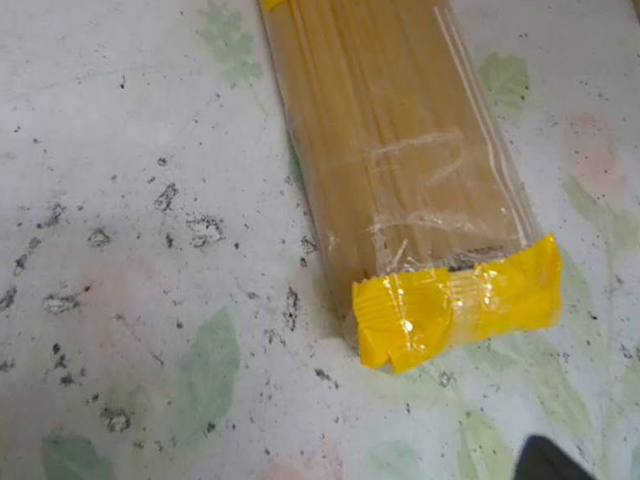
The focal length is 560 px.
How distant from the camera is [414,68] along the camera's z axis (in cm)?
20.1

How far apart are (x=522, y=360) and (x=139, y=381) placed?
15.1 cm

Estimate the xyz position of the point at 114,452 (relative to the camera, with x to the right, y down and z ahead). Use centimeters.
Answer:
(-5.5, 5.1, 14.9)

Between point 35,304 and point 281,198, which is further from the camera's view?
point 281,198

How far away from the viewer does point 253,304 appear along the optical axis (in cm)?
18.1

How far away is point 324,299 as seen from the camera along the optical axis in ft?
0.64

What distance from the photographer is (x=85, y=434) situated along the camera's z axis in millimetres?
146

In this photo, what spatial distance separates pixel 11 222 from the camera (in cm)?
14.5

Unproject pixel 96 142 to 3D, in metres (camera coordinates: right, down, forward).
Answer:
(-0.069, -0.028, 0.162)

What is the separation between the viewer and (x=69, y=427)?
0.14 metres

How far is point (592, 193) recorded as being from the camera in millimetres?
291

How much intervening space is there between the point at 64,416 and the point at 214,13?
0.14 metres

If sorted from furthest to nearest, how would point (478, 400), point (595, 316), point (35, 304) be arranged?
point (595, 316) > point (478, 400) > point (35, 304)

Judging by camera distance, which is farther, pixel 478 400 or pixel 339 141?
pixel 478 400

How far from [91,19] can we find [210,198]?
68 millimetres

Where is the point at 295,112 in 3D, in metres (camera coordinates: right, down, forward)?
(-0.010, -0.043, 0.197)

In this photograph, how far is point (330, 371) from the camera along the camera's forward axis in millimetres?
191

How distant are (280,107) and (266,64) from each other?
0.02m

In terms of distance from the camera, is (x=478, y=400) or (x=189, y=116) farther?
(x=478, y=400)

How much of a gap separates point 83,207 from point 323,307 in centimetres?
8.4

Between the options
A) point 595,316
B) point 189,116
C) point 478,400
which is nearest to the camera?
point 189,116

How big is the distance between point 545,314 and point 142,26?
0.555 feet

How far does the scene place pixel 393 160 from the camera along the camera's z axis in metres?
0.19
